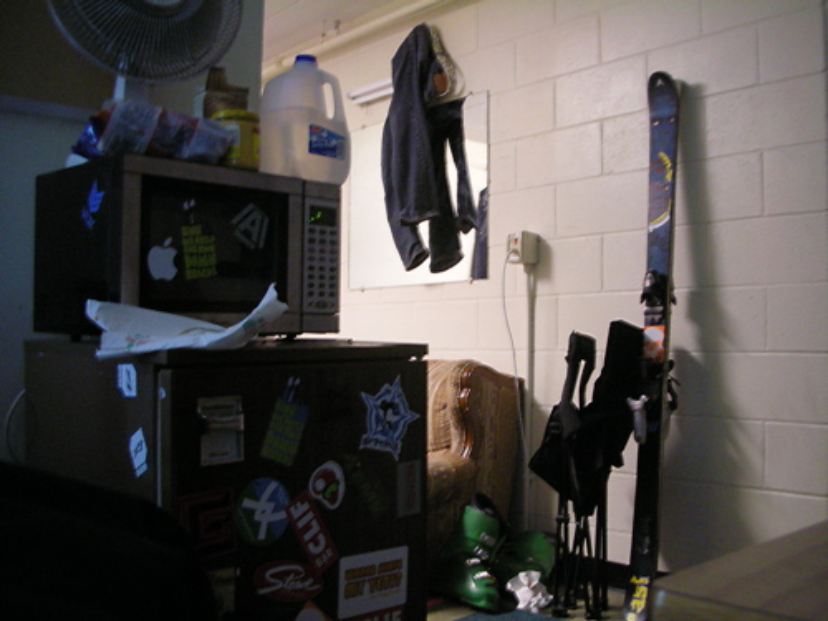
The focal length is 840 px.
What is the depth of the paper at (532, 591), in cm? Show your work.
Edge pixels: (518, 573), (540, 611)
True size ≈ 13.9 cm
Size in the image = √((540 - 518)² + (611 - 573)²) = 44 px
Distance from the camera = focal length × true size / size in the image = 840 × 13.9 / 44 = 265.4 cm
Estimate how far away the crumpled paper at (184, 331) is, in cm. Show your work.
Edge pixels: (93, 324), (288, 307)
True size ≈ 29.6 cm
Size in the image = √((288 - 93)² + (324 - 307)²) = 196 px
Distance from the camera = focal length × true size / size in the image = 840 × 29.6 / 196 = 126.9 cm
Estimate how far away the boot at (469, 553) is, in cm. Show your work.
Edge pixels: (477, 494), (474, 609)
True size ≈ 36.6 cm
Size in the image = √((477 - 474)² + (609 - 494)²) = 115 px
Distance from the camera = focal length × true size / size in the image = 840 × 36.6 / 115 = 267.3 cm
